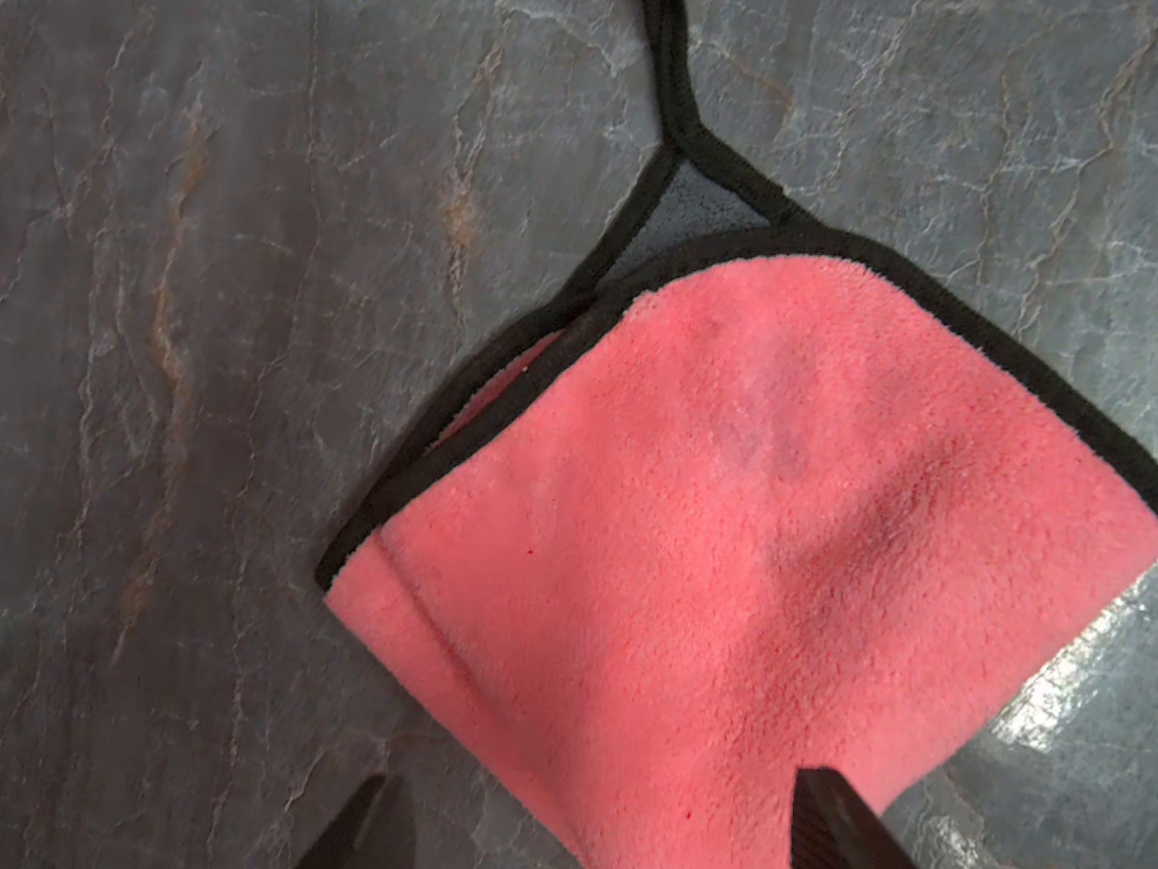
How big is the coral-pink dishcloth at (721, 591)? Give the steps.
True size ≈ 16.2 cm
Endpoints: (512, 793), (975, 349)
Size in the image = sqrt((975 - 512)^2 + (793 - 349)^2) = 641 px
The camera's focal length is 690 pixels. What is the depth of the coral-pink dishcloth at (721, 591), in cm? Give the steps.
Depth = focal length * true size / size in the image = 690 * 16.2 / 641 = 17.4 cm
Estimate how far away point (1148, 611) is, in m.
0.173
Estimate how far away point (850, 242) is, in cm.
18.0
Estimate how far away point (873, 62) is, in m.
0.189
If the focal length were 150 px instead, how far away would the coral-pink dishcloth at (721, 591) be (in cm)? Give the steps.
Depth = focal length * true size / size in the image = 150 * 16.2 / 641 = 3.8 cm
